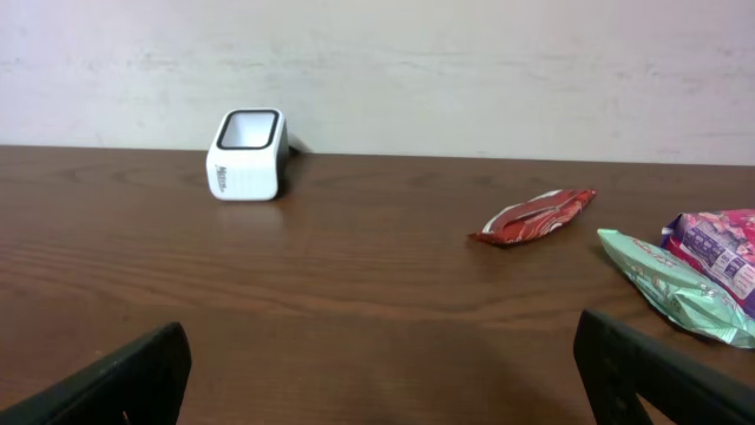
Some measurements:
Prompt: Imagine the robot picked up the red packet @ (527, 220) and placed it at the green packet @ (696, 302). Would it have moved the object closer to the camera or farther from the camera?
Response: closer

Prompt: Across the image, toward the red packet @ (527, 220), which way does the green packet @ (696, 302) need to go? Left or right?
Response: left

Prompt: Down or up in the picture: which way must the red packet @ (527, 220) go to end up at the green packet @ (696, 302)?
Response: down

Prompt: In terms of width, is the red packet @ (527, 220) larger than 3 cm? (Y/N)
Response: Y

